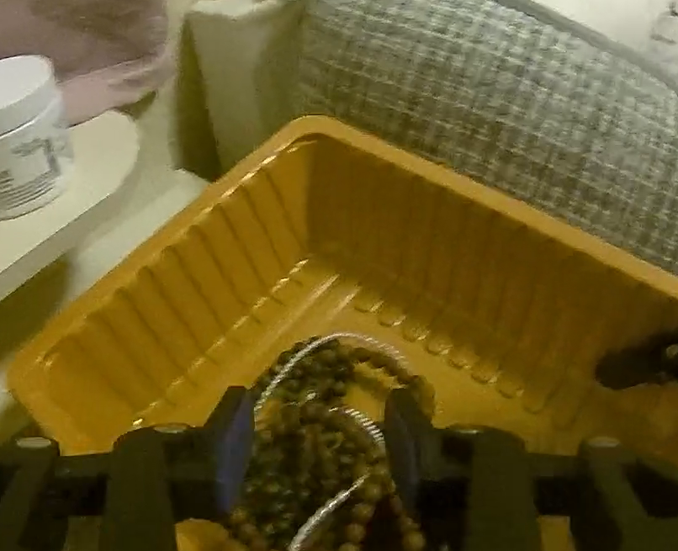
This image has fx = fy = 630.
the point at (516, 295) z-depth: 11.0 inches
the point at (240, 268) z-depth: 12.6 inches
the point at (172, 87) z-depth: 17.5 inches
the point at (4, 467) z-depth: 3.3 inches
the point at (584, 159) z-depth: 11.9 inches
the point at (230, 213) z-depth: 12.0 inches
